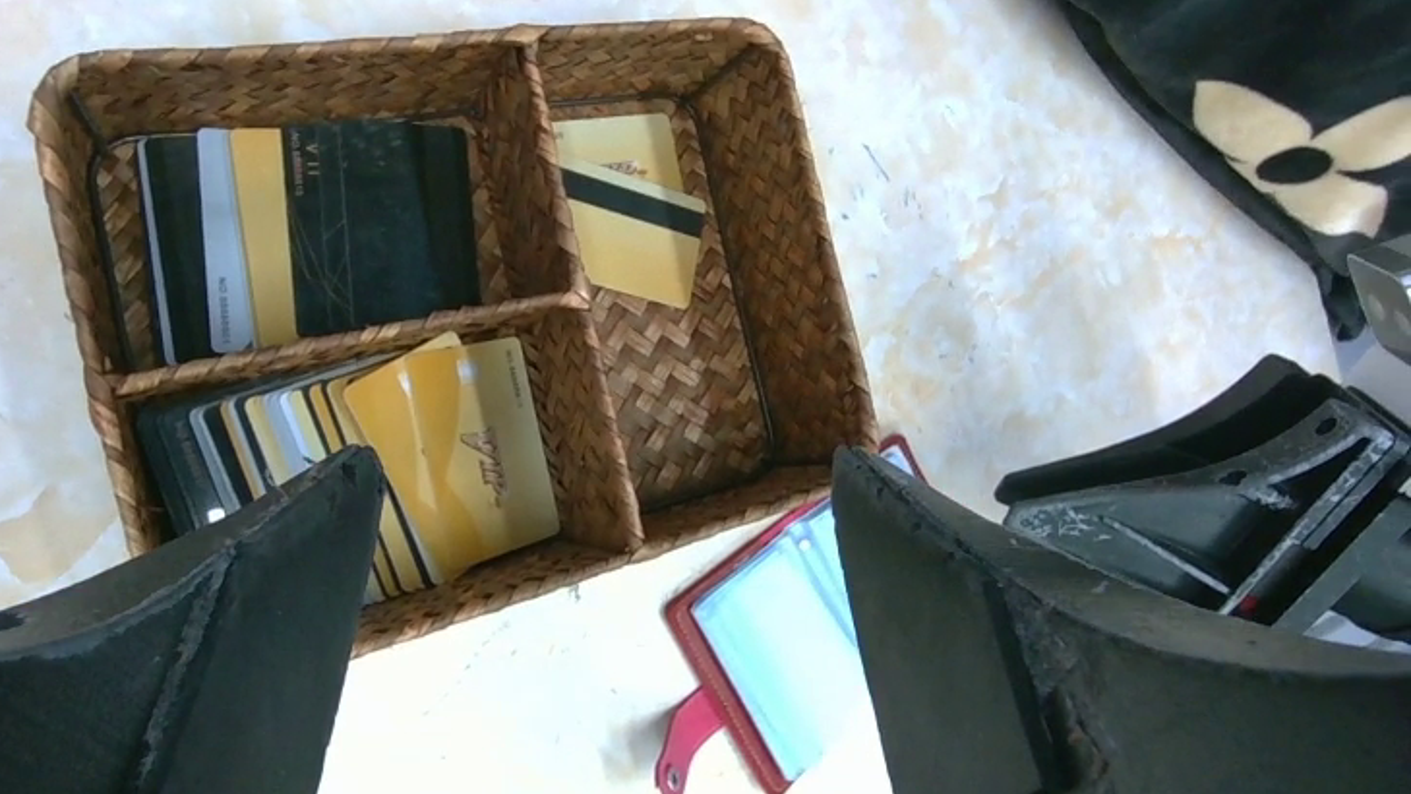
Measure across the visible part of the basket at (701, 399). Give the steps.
Actual size ~ 26.7 cm
Opposite edges: (85, 382), (827, 226)
Size in pixels = sqrt((827 - 85)**2 + (382 - 226)**2) = 758 px
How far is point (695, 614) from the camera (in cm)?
37.2
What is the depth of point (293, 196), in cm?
32.6
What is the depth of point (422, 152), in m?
0.347
